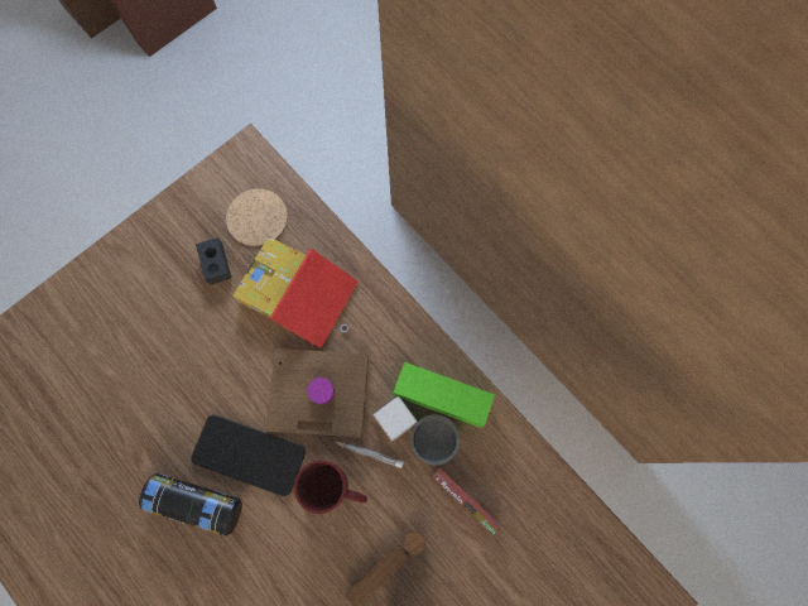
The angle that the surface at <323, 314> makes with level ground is 39°.
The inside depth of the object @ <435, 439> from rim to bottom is 24 millimeters.
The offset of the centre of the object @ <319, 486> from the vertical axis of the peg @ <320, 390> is 136 millimeters.
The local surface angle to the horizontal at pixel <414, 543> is 1°.
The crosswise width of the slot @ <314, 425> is 13 millimeters.
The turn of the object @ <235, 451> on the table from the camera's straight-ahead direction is 69°.
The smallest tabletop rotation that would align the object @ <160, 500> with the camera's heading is 72°.
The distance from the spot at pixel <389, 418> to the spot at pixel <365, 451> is 68 millimeters.
